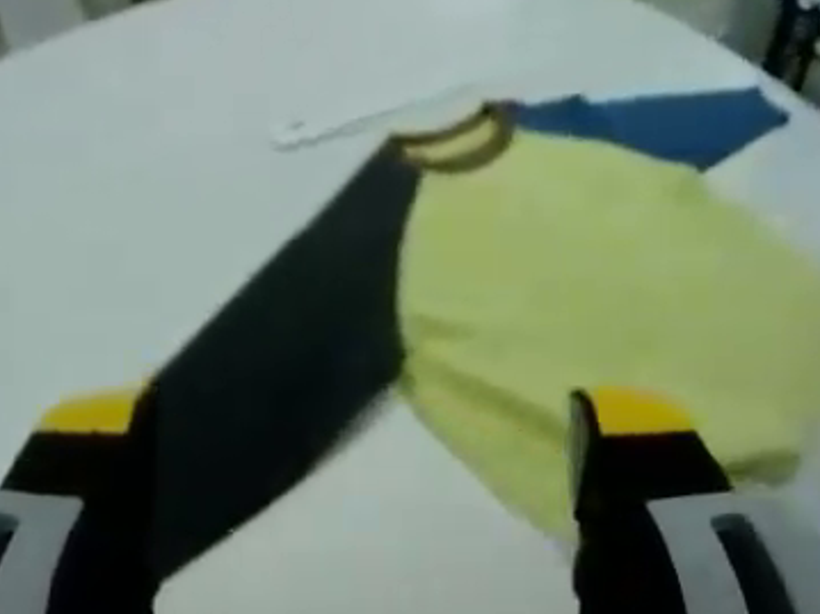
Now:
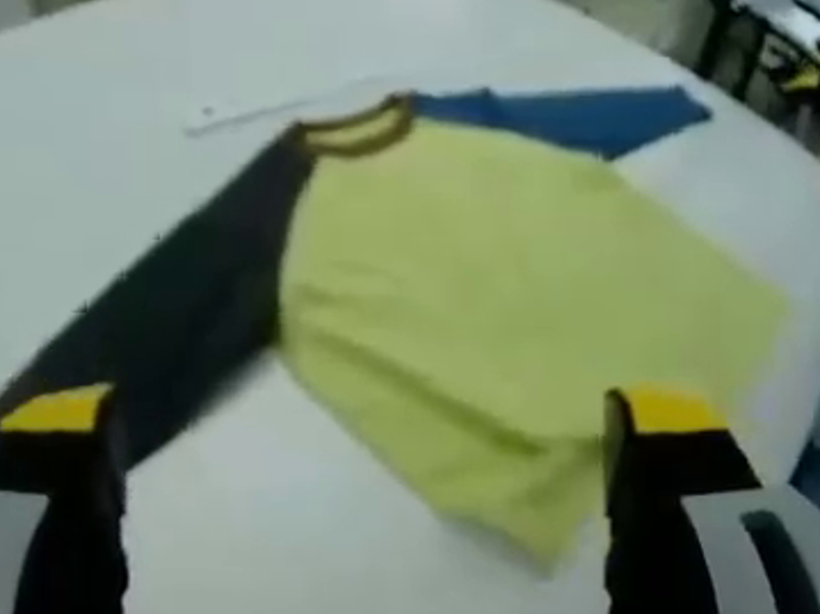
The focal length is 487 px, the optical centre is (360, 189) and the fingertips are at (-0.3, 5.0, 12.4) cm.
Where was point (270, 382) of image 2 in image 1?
[393, 420]
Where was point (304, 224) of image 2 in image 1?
[414, 247]
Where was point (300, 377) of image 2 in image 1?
[422, 415]
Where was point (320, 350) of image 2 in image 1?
[440, 384]
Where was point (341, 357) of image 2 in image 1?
[460, 391]
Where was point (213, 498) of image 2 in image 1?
[333, 534]
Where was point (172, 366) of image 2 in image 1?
[289, 403]
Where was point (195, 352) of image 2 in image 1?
[313, 389]
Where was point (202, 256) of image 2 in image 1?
[313, 283]
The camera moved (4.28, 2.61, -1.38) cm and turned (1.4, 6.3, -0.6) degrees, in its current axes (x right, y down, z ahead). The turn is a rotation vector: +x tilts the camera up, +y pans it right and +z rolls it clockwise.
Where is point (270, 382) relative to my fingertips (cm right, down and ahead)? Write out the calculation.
In image 1: (393, 420)
Lens distortion: too large to triangulate
Depth by eye ≈ 27.6 cm
Right of the camera ≈ -5.5 cm
Down from the camera ≈ 11.8 cm
From the fingertips = (right, down, depth) − fingertips = (-5.5, 11.8, 27.6) − (-0.3, 5.0, 12.4) = (-5.2, 6.8, 15.2) cm
Is that point where the fingertips would close? no
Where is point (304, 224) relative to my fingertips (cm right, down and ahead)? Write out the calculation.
In image 1: (414, 247)
Lens distortion: small
Without the rotation = (414, 247) rotated by (-1.4, -6.3, 0.6) degrees = (360, 259)
Parallax in x = 360 − 304 = 56 px
Pixels from centre = 360 − 360 = 0 px
Depth = (focal length × move right − pixels from centre × move ahead) / parallax = (487 × 4.28 − 0 × (-1.38)) / 56 = (2084.36 − 0) / 56 = 2084.36 / 56 = 37.2 cm
Right of the camera = (x − centre x) × depth / focal length = (304 − 360) × 37.2 / 487 = -4.3 cm
Down from the camera = (y − centre y) × depth / focal length = (224 − 189) × 37.2 / 487 = 2.7 cm
From the fingertips = (right, down, depth) − fingertips = (-4.3, 2.7, 37.2) − (-0.3, 5.0, 12.4) = (-4.0, -2.3, 24.8) cm
Is that point where the fingertips would close? no
